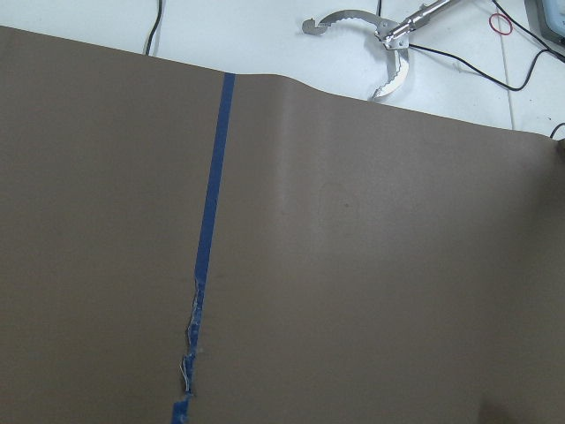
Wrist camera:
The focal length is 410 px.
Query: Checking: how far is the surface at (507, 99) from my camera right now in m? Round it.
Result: 0.60 m
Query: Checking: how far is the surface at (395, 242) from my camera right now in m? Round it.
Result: 0.37 m
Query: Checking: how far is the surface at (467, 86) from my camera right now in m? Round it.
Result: 0.59 m
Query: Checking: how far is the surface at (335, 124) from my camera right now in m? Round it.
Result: 0.40 m
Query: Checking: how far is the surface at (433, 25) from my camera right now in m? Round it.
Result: 0.62 m
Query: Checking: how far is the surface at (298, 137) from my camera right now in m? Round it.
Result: 0.38 m
